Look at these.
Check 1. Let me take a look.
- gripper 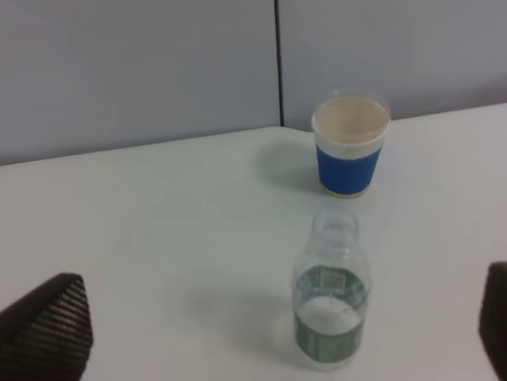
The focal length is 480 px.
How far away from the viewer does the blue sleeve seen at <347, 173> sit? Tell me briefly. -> 49.4 centimetres from the camera.
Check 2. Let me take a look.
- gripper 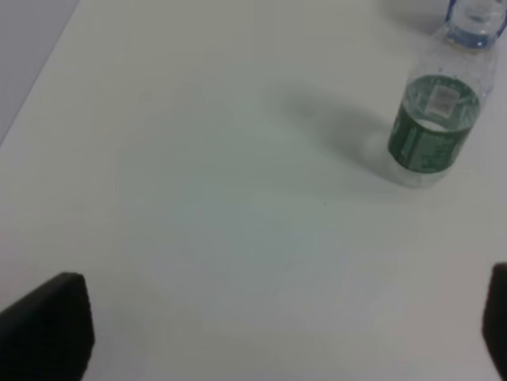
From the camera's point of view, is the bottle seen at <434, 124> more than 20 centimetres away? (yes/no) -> Yes.
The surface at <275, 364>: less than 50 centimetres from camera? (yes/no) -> Yes.
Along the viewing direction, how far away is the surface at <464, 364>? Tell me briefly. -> I'd estimate 32.8 centimetres.
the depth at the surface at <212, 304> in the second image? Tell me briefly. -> Estimated at 35.1 centimetres.
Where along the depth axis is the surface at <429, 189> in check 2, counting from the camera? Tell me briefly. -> Approximately 42.2 centimetres.
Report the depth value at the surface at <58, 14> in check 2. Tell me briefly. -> Around 54.3 centimetres.
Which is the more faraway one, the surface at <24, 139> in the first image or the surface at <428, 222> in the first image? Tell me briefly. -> Looks like the surface at <24, 139> in the first image.
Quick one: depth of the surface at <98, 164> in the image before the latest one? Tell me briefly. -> It's 59.6 centimetres away.
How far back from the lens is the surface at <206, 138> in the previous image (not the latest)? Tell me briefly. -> Approximately 62.0 centimetres.
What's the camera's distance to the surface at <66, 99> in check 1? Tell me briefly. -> The camera is 57.2 centimetres from the surface at <66, 99> in check 1.
